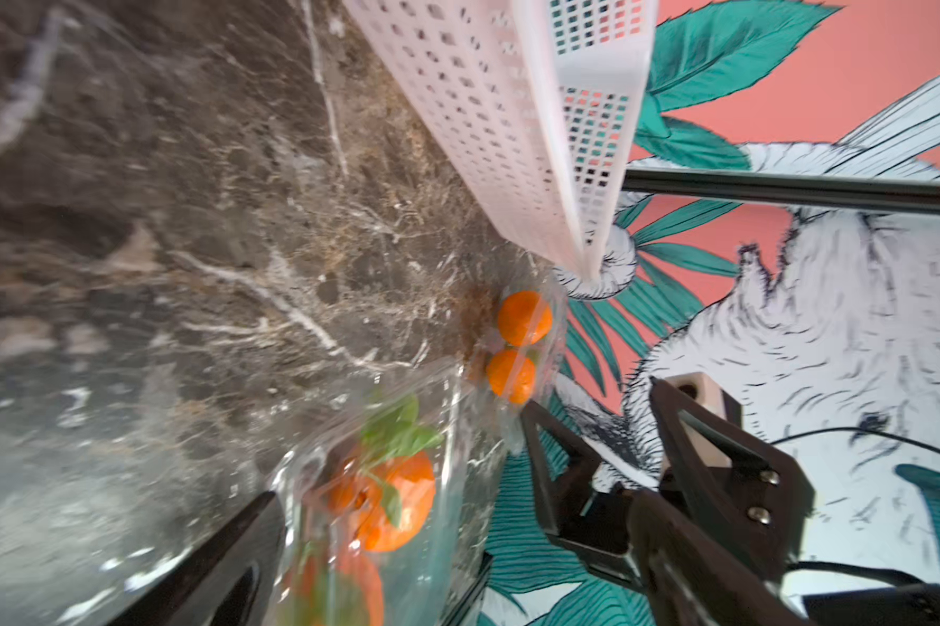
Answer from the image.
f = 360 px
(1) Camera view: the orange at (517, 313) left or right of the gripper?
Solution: The orange at (517, 313)? right.
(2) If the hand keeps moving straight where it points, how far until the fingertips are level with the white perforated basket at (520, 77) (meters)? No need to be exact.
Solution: The white perforated basket at (520, 77): 0.10 m.
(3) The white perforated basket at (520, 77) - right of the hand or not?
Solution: Yes.
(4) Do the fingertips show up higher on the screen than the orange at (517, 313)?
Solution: No.
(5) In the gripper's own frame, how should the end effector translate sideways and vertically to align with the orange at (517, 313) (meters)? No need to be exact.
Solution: Aligning the claw with the orange at (517, 313) in the gripper frame takes 0.07 m right and 0.10 m down.
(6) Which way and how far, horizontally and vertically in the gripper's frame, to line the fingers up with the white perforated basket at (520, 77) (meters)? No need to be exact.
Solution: Move the gripper 0.03 m right and 0.10 m up.
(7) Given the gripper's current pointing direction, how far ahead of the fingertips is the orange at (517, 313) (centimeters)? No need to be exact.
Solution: Looks like 29 cm.
